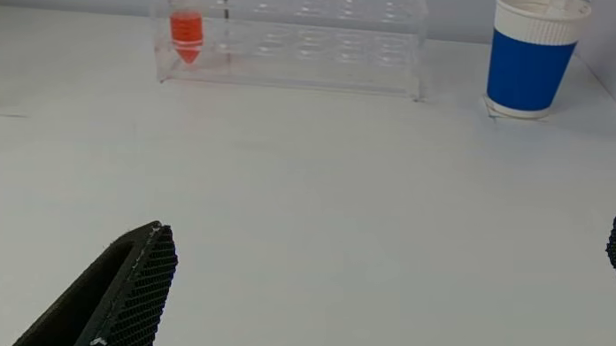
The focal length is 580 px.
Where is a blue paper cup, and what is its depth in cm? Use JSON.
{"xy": [534, 28], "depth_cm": 45.2}
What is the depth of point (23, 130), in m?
0.431
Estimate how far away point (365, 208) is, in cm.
38.1
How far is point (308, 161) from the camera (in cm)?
42.3
